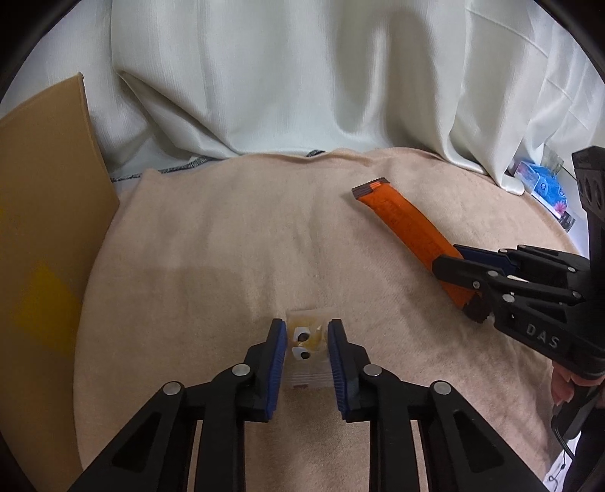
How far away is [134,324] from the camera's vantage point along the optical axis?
5.66 inches

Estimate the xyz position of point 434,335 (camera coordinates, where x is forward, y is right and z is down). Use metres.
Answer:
(0.151, 0.098, 0.056)

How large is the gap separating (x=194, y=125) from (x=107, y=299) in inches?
7.70

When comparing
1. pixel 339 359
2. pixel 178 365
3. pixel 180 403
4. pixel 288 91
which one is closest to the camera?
pixel 180 403

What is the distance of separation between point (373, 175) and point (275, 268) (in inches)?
6.64

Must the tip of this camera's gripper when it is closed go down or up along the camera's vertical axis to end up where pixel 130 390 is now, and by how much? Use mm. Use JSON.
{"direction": "down", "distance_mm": 59}

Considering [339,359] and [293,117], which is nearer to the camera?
[339,359]

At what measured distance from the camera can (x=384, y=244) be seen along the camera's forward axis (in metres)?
0.192

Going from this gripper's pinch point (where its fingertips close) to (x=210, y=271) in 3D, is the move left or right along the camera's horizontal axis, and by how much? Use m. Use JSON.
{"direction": "left", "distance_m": 0.075}

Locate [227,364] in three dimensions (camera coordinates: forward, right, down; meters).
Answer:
(0.139, -0.052, 0.069)

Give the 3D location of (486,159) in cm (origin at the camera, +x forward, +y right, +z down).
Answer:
(25.5, 28.5, -16.0)

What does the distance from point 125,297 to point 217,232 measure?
10.4cm

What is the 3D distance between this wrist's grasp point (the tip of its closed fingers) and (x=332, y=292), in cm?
4.5

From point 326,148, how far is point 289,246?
179 mm

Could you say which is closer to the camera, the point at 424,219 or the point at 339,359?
the point at 339,359

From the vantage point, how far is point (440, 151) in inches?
10.61

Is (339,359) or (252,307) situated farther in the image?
(252,307)

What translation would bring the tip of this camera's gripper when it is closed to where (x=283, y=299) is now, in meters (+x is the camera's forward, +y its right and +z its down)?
(0.031, -0.015, -0.008)

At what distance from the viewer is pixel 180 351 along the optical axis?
141 mm

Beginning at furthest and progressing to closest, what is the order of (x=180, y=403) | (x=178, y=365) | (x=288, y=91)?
(x=288, y=91)
(x=178, y=365)
(x=180, y=403)

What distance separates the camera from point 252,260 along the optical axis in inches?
7.03

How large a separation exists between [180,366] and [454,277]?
204 mm

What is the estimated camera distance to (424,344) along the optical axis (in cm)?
14.7

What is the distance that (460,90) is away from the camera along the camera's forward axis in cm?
19.7

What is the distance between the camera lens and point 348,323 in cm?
15.7

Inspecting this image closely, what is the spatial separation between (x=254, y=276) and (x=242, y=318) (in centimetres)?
3.3

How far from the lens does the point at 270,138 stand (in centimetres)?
25.5
